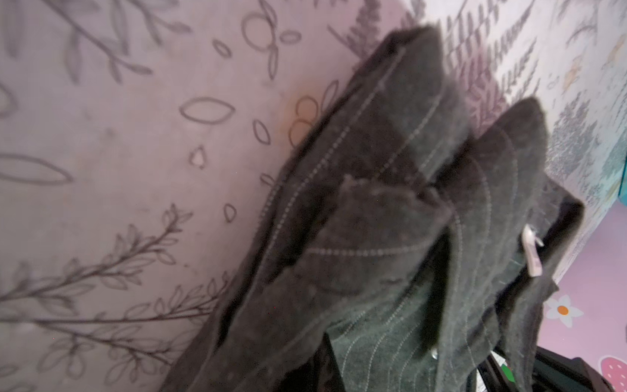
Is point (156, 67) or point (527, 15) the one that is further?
point (527, 15)

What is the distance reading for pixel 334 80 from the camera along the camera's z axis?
0.063 meters

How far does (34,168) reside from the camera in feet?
0.138

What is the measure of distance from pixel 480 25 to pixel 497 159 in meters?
0.044

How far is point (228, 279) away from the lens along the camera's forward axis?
7.0 centimetres

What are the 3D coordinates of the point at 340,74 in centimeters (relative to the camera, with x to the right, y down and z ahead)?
(0.7, -2.8, 6.3)

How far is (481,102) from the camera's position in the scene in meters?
0.101

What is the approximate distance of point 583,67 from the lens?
0.466ft

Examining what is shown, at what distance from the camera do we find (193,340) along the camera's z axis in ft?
0.240

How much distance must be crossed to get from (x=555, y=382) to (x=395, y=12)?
0.923 ft

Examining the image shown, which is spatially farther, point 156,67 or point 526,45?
point 526,45

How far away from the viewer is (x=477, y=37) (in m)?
0.085

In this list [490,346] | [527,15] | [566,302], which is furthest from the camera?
[566,302]

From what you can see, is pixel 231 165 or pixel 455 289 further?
pixel 455 289

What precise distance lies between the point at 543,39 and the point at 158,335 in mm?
176

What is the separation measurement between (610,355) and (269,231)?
2.555 feet

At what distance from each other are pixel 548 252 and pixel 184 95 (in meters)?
0.193

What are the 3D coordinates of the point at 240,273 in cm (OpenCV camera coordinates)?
(-2.0, 2.1, 7.1)

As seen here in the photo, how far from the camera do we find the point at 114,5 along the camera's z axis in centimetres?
4.0

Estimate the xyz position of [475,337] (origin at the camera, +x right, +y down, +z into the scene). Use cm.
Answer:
(8.3, 6.8, 12.5)

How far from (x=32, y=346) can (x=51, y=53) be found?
0.054m

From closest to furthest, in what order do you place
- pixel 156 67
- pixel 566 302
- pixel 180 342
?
pixel 156 67 < pixel 180 342 < pixel 566 302

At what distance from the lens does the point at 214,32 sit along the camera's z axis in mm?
47
